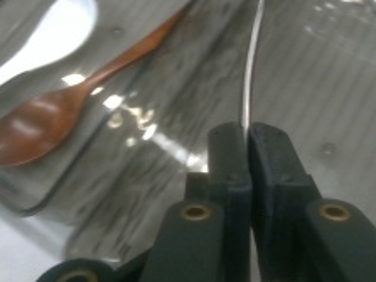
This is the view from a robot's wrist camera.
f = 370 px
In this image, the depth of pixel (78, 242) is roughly 23.0 cm.
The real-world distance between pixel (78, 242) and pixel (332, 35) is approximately 22.3 cm.
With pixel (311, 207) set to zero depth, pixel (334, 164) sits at 15.8 cm.
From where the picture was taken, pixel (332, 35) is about 25.8 cm away.
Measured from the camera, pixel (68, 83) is 26.7 cm away.
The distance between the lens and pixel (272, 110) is 24.5 cm.
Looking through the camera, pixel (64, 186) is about 24.2 cm away.
